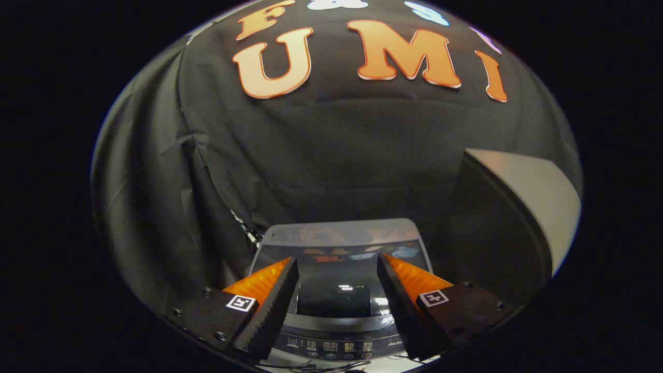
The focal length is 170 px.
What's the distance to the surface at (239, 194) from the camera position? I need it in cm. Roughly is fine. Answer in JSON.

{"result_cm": 69}

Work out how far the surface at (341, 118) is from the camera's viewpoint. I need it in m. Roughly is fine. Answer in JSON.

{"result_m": 0.49}

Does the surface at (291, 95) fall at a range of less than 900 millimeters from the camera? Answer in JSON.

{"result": true}

